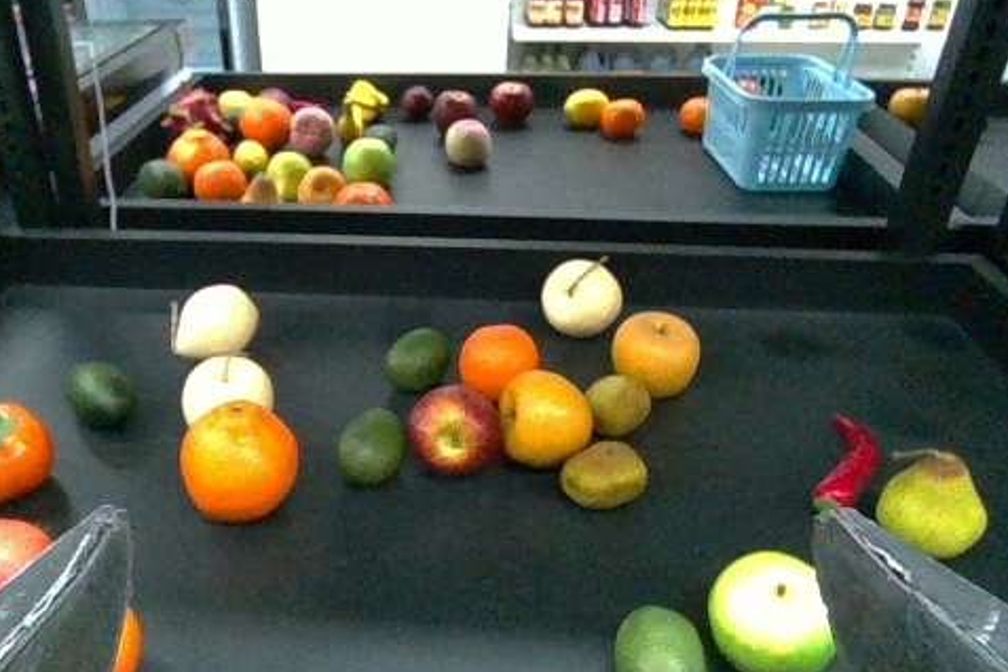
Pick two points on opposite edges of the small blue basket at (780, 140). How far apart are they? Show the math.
Real size ≈ 25.4 cm
Edge pixels: (708, 102), (873, 102)
Size in the image = 873 - 708 = 165 px
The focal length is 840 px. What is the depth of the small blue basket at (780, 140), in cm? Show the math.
Depth = focal length * real size / size in the image = 840 * 25.4 / 165 = 129.3 cm
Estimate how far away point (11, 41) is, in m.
0.956
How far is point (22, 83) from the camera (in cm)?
98.8
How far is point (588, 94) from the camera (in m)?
1.610
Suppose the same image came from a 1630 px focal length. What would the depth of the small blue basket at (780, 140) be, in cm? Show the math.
Depth = focal length * real size / size in the image = 1630 * 25.4 / 165 = 250.9 cm
